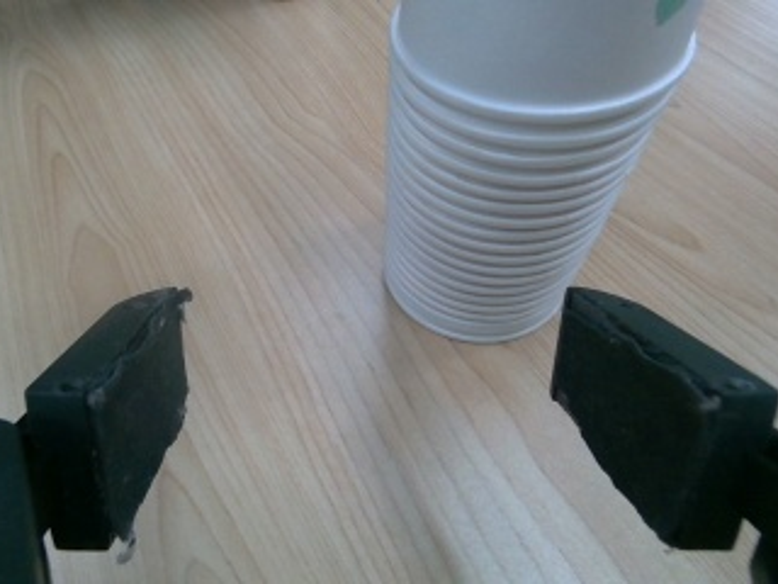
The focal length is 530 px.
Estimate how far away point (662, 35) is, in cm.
10.5
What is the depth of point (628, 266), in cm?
20.9
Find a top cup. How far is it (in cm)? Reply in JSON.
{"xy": [531, 57], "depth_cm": 10.6}
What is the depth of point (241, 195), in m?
0.247
